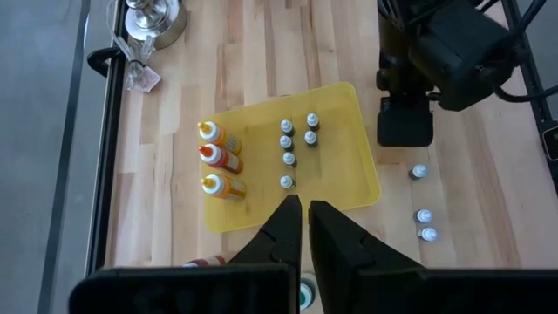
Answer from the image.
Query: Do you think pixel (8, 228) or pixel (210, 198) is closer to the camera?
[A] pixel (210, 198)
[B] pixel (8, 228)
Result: A
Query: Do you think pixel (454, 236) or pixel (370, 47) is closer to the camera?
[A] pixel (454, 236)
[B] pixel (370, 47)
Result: A
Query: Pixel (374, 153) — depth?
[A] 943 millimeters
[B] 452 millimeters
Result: B
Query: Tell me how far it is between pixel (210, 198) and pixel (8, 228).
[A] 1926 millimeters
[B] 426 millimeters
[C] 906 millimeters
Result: A
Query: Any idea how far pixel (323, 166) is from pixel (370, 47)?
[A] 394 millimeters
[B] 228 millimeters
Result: B
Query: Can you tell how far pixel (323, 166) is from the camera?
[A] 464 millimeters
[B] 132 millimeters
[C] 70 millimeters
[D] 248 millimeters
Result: A
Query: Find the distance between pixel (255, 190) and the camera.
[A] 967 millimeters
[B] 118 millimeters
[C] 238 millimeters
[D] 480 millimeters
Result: D
